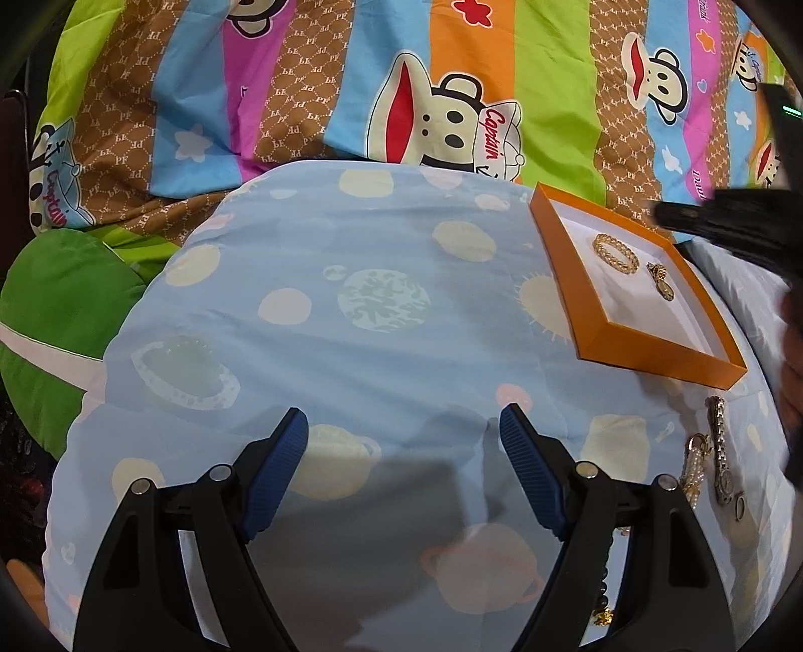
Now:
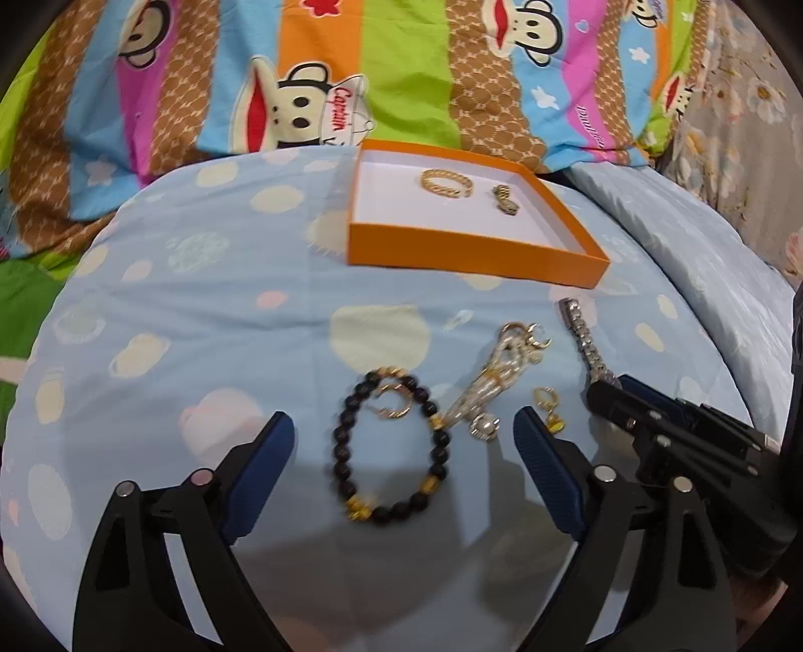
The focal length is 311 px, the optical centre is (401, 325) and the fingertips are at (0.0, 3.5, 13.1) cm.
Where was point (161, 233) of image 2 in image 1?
[309, 252]
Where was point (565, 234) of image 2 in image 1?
[710, 332]
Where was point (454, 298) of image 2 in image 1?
[662, 407]
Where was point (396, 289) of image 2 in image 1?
[622, 394]
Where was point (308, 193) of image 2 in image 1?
[497, 241]
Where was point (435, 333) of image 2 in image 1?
[652, 445]
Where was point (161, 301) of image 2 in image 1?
[345, 371]
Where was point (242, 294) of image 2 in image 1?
[473, 383]
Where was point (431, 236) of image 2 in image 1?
[659, 345]
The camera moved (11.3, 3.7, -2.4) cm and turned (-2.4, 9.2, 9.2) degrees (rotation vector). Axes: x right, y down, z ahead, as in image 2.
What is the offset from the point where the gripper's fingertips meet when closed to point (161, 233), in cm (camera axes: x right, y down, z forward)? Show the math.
In image 1: (309, 252)
Lens distortion: too large to triangulate
Depth by eye ≈ 20.2 cm
Right of the camera ≈ -20.9 cm
Down from the camera ≈ -8.0 cm
Offset = (right, down, depth) − fingertips = (-20.9, -8.0, 20.2) − (0.0, 3.5, 13.1) = (-20.9, -11.5, 7.1) cm
Between the fingers? no
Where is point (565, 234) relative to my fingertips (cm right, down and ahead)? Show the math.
In image 1: (710, 332)
Lens distortion: too large to triangulate
Depth by eye ≈ 26.6 cm
Right of the camera ≈ 16.2 cm
Down from the camera ≈ -8.9 cm
Offset = (right, down, depth) − fingertips = (16.2, -8.9, 26.6) − (0.0, 3.5, 13.1) = (16.2, -12.4, 13.5) cm
Between the fingers? no
